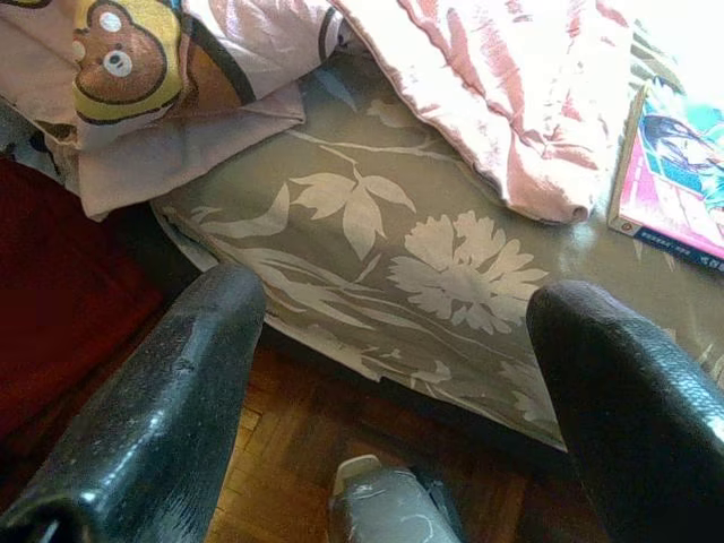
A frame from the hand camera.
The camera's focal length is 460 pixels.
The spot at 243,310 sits 3.4 inches from the camera.
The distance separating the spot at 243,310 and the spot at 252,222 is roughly 10.7 inches.
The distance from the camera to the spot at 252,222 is 13.6 inches.
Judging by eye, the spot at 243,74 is 10.5 inches from the camera.
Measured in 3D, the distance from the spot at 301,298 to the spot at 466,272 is 6.2 inches.
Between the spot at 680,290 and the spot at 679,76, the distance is 7.8 inches.
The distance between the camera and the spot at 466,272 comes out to 12.3 inches.
